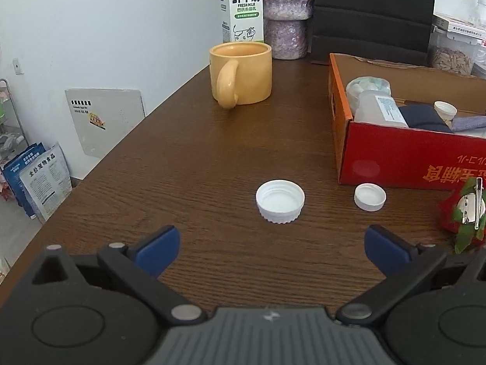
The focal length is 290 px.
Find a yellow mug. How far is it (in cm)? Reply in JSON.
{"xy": [241, 73], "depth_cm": 39.9}
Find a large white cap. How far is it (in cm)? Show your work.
Position in the image: (280, 201)
Endpoints: (255, 201), (304, 201)
Size in the image = 304 − 255 = 49 px
True size ≈ 4.1 cm
Depth = focal length × true size / size in the image = 290 × 4.1 / 49 = 24.3 cm
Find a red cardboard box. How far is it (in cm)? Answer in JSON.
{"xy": [448, 164], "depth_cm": 25.0}
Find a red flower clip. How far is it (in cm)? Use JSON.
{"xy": [471, 211], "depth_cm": 20.4}
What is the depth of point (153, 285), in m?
0.068
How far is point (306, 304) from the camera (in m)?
0.181
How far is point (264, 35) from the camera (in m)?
0.625
